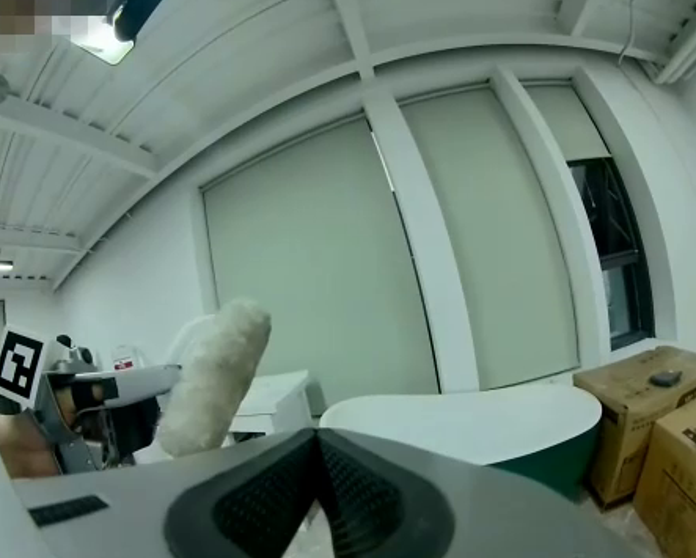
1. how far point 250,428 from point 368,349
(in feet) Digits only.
2.8
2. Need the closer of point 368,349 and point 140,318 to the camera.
point 368,349
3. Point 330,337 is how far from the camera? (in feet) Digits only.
5.0
